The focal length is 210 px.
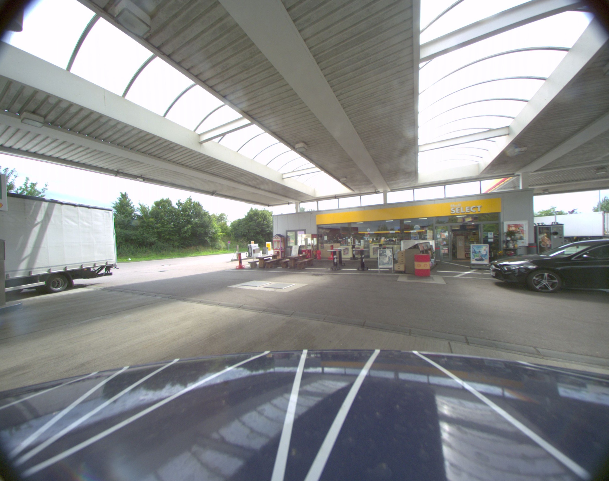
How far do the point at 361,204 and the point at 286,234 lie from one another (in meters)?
6.82

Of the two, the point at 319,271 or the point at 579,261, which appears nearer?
the point at 579,261

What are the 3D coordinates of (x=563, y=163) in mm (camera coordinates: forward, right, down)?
(10125, 12188, -3766)

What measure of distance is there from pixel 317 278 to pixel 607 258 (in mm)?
9207

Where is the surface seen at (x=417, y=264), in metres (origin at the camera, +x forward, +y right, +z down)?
(8.79, 4.58, 0.87)

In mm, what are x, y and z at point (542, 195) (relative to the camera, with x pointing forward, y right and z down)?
(18424, 20368, -4083)

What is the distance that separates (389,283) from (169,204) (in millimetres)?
32050

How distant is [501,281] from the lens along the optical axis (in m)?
6.74

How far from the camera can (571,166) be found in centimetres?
1069

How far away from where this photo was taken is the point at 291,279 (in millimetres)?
10271

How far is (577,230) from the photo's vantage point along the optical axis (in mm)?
27148

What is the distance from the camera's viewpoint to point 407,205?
14.3 m

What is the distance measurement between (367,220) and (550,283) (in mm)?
10219

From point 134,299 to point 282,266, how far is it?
780cm

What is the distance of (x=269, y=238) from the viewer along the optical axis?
150 feet

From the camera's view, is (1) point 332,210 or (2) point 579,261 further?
(1) point 332,210

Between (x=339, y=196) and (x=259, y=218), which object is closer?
(x=339, y=196)

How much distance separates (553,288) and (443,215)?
8163 mm

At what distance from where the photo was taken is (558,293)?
5.95 metres

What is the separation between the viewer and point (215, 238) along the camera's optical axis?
35.7 metres

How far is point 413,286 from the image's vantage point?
306 inches

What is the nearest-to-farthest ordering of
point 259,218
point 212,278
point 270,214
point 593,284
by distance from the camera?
point 593,284 → point 212,278 → point 259,218 → point 270,214

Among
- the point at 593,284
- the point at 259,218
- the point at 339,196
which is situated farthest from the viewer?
the point at 259,218
